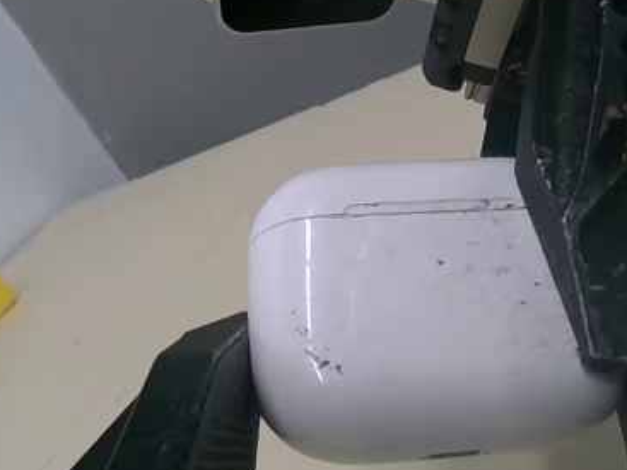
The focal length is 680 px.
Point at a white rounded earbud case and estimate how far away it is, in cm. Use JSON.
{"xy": [412, 337], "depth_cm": 8.3}
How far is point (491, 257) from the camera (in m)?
0.089
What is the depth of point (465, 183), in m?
0.096
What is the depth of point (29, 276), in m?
0.649
